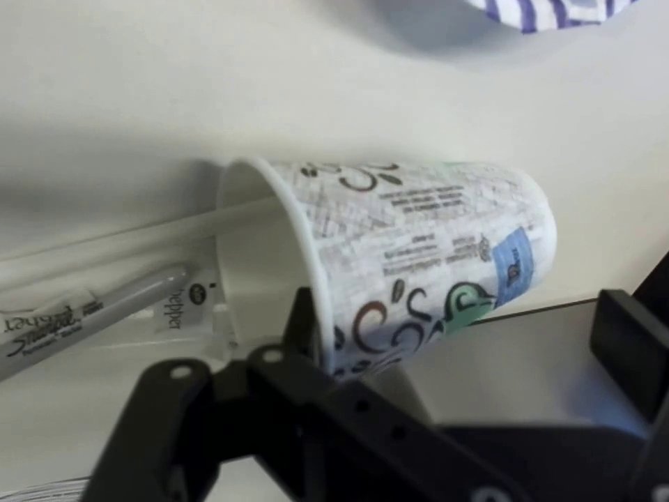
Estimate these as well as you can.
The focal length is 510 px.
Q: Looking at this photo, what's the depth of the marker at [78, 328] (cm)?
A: Approximately 19.9 cm.
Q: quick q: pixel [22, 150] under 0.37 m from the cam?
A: Yep.
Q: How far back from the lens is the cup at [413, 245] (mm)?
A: Approximately 142 mm.
